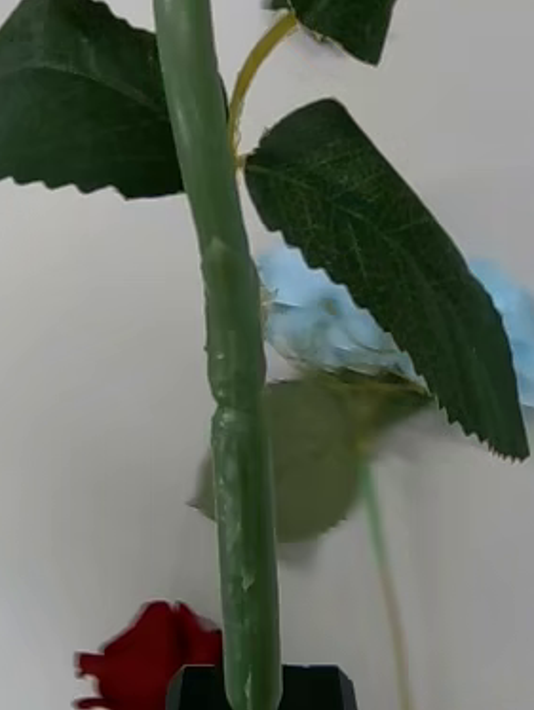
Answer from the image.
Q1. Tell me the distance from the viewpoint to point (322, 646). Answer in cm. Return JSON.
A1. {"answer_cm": 40.0}

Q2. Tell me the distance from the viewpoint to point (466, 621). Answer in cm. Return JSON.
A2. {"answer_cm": 35.5}

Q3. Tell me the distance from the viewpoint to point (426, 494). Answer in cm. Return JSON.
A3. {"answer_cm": 37.6}

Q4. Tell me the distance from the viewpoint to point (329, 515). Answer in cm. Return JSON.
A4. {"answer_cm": 40.5}

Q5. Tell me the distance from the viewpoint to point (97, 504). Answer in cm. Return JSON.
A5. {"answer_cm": 52.4}

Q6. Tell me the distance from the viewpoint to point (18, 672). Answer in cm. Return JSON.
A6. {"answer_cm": 55.1}

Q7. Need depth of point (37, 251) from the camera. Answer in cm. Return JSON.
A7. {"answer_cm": 62.1}

